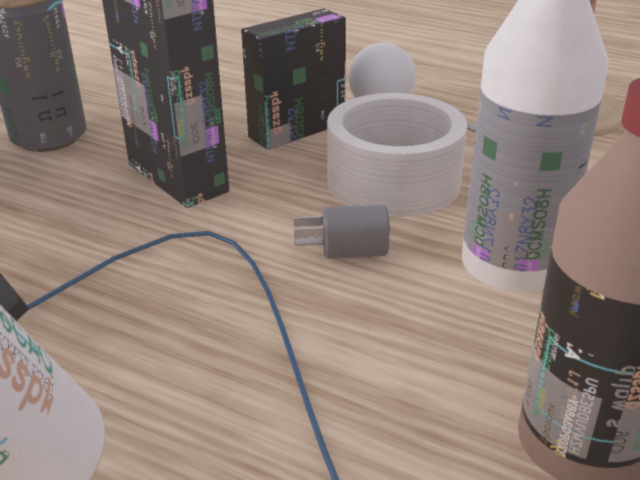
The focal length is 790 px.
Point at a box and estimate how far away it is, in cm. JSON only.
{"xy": [293, 75], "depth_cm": 59.5}
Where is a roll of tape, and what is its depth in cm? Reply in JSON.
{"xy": [396, 168], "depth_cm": 51.2}
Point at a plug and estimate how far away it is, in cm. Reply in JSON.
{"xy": [346, 231], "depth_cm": 47.3}
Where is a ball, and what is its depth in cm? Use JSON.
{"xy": [382, 71], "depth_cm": 63.1}
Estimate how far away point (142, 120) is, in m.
0.546
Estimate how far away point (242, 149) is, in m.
0.616
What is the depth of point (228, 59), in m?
0.774
